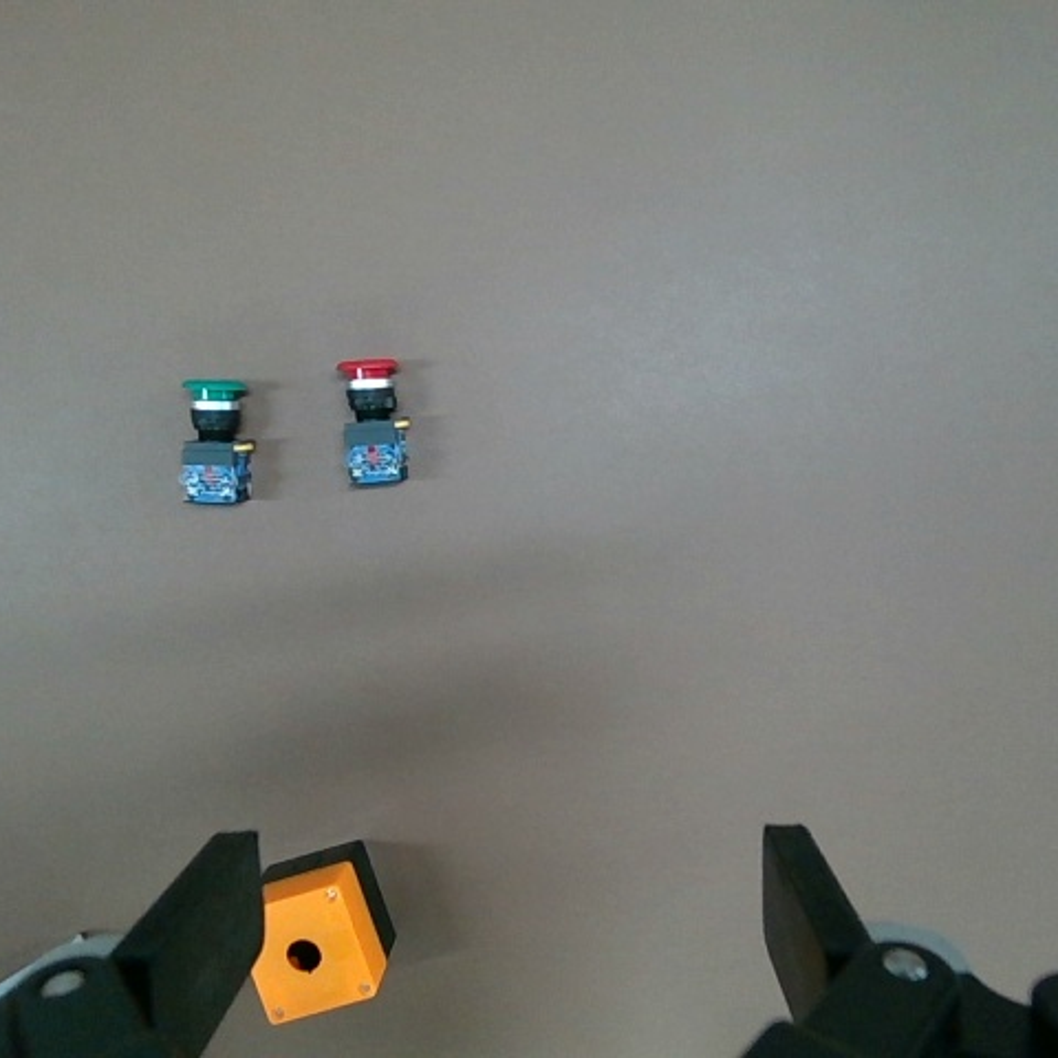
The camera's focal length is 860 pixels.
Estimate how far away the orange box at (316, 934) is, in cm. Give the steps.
Physical size ≈ 9.6 cm
Edges: (295, 861), (338, 1007)
Size in the image = √((338 − 295)² + (1007 − 861)²) = 152 px
Depth = focal length × physical size ÷ size in the image = 860 × 9.6 ÷ 152 = 54.3 cm
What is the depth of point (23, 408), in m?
0.559
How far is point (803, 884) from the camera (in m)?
0.125
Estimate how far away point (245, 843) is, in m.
0.150
